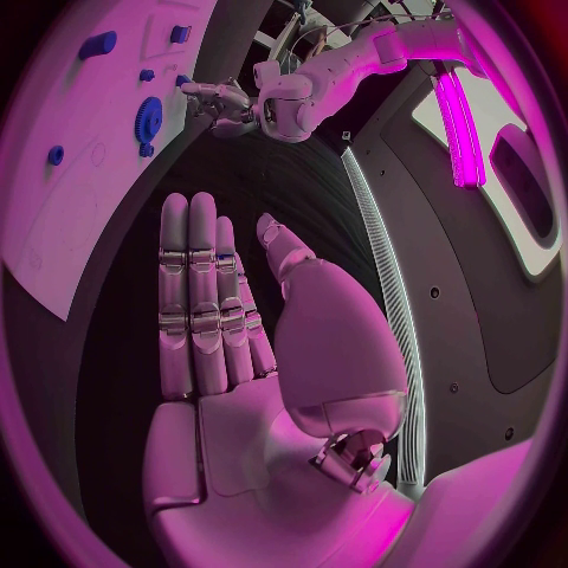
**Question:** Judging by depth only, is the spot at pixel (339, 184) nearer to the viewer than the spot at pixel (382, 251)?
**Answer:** No.

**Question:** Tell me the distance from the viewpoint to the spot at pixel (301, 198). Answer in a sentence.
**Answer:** The camera sees the spot at pixel (301, 198) at a depth of 119 cm.

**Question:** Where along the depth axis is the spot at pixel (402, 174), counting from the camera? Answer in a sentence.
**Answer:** The scene depth at the spot at pixel (402, 174) is 138 cm.

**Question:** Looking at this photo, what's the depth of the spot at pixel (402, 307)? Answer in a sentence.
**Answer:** The estimated depth of the spot at pixel (402, 307) from the camera is 120 cm.

